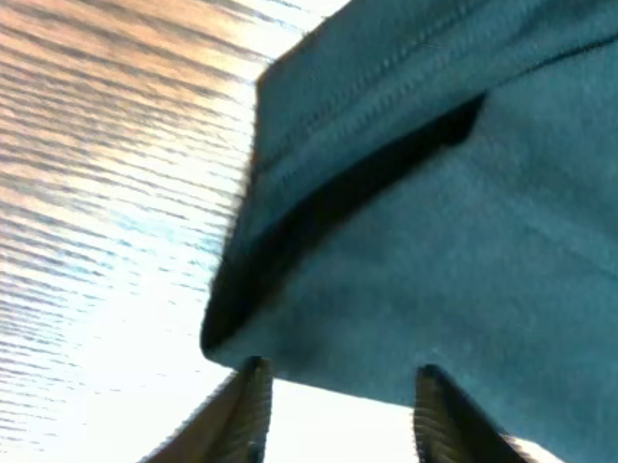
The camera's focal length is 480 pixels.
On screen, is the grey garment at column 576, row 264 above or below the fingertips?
above
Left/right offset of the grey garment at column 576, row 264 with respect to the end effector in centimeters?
right 7.4
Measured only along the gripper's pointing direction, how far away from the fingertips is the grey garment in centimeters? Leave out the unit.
5.7
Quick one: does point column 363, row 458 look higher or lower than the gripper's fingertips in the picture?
lower
